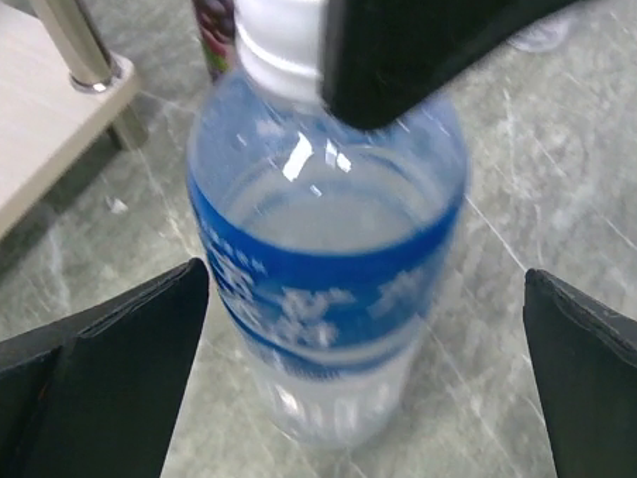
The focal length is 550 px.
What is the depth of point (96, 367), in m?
0.10
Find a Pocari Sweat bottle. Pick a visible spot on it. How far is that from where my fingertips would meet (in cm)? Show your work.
Where the fingertips would meet: pixel (363, 279), depth ≈ 14.9 cm
Pocari Sweat bottle: pixel (326, 220), depth ≈ 10.3 cm
Ahead = object depth - fingertip depth = 10.3 - 14.9 = -4.6 cm
Right of the fingertips ≈ -0.5 cm
Down from the fingertips ≈ -1.6 cm
Total distance = √(ahead² + right² + down²) = √((-4.6)² + (-0.5)² + (-1.6)²) = 4.9 cm
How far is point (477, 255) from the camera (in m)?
0.37
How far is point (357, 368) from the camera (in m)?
0.15
